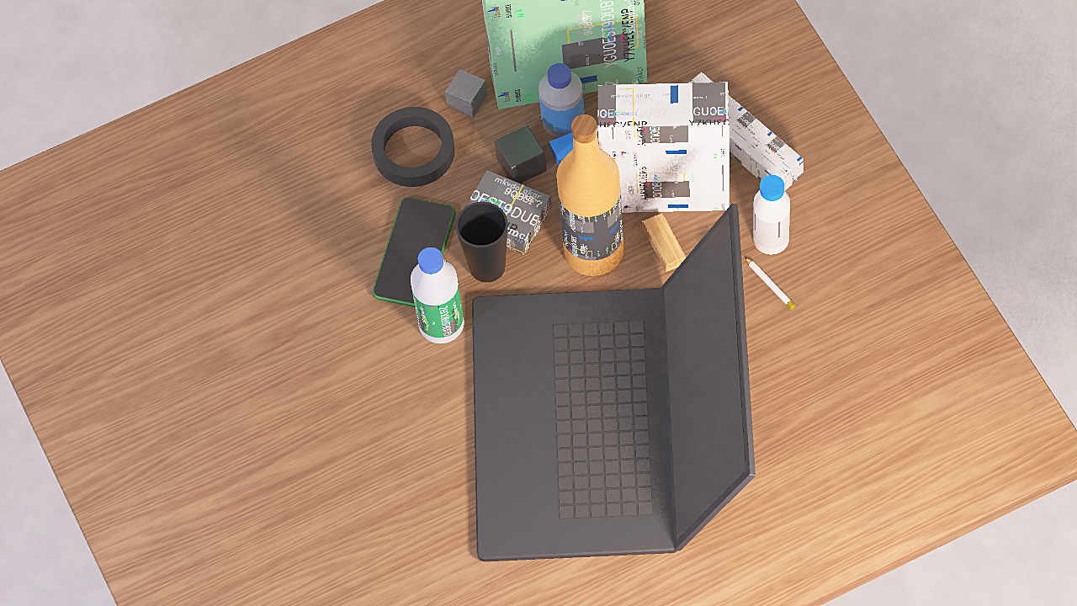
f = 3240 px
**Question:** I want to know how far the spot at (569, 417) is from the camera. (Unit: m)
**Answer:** Approximately 3.96 m.

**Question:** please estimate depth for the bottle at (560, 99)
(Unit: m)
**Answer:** Estimated at 4.09 m.

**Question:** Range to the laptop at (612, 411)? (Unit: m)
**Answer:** Close to 3.96 m.

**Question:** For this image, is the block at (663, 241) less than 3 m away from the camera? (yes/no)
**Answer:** No

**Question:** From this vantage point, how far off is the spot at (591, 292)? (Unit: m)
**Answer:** Roughly 4.04 m from the viewpoint.

